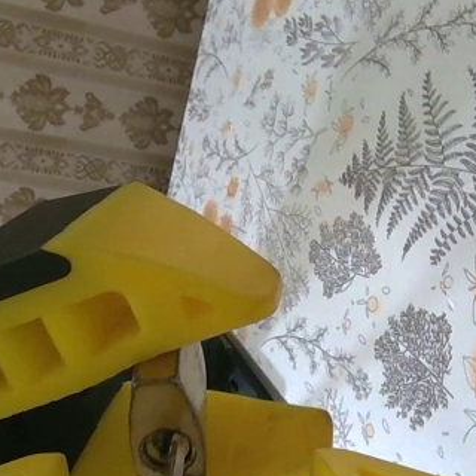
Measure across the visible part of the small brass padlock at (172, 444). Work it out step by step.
Real size: about 1.2 cm
Opposite edges: (131, 453), (203, 438)
Apparent size = sqrt((203 - 131)^2 + (453 - 438)^2) = 74 px
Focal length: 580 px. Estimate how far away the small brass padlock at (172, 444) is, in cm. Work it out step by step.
Depth = focal length * real size / apparent size = 580 * 1.2 / 74 = 9.4 cm
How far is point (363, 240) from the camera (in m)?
0.35
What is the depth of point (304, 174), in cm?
42.3
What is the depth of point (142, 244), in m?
0.10
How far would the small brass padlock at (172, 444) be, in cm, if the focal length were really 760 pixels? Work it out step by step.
Depth = focal length * real size / apparent size = 760 * 1.2 / 74 = 12.3 cm
